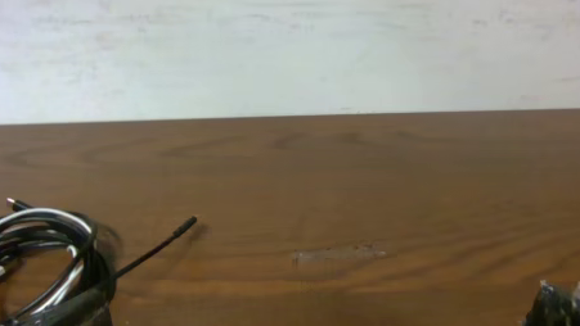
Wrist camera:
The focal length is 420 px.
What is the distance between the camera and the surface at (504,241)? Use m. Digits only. 0.361
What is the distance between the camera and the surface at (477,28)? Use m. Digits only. 0.564
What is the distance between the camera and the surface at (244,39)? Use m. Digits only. 0.567
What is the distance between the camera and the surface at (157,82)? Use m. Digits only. 0.594
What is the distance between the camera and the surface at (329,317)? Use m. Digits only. 0.298
